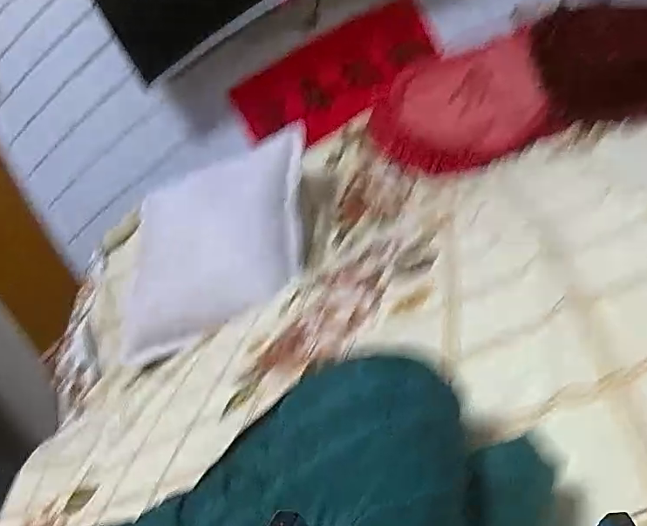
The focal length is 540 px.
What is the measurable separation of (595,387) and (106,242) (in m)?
1.240

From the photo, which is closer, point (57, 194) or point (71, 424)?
point (71, 424)

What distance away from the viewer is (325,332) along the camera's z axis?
0.577 metres

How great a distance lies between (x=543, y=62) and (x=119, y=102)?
3.330ft

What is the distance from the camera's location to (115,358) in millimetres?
1123

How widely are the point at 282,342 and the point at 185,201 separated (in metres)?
0.539

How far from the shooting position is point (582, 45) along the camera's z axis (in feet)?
3.301

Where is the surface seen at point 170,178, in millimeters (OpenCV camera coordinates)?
(-398, -229, 1353)

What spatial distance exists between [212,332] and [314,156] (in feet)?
1.636

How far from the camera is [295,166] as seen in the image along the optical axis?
1047 mm

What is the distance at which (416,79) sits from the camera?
3.756 feet

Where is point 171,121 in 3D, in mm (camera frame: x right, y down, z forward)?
(-392, -366, 1304)

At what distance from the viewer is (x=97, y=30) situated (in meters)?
1.244

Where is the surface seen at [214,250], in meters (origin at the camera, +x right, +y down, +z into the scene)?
(-0.199, -0.027, 0.969)

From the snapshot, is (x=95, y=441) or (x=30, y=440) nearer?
(x=95, y=441)

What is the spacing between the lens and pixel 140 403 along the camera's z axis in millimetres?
763

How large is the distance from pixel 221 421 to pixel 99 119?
3.578 feet

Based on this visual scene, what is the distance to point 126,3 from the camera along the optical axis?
1.092 metres

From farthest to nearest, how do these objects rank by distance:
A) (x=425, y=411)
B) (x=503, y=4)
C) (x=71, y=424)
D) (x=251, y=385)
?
(x=503, y=4) → (x=71, y=424) → (x=251, y=385) → (x=425, y=411)

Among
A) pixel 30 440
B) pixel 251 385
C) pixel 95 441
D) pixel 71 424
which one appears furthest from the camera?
pixel 30 440

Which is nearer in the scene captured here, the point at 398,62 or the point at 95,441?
the point at 95,441

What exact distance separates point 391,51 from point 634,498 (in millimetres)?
1154

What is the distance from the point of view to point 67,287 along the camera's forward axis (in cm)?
145.7
